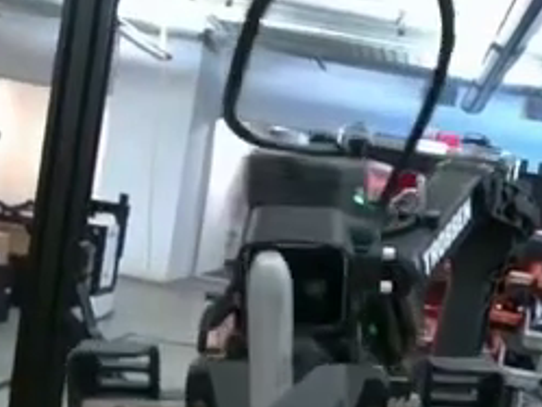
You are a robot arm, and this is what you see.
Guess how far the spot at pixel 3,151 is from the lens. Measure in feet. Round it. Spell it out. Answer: eighteen feet
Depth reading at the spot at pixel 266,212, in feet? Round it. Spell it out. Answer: one foot
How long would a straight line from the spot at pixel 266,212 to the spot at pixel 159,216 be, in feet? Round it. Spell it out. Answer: eighteen feet
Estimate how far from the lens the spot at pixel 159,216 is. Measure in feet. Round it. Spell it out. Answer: nineteen feet
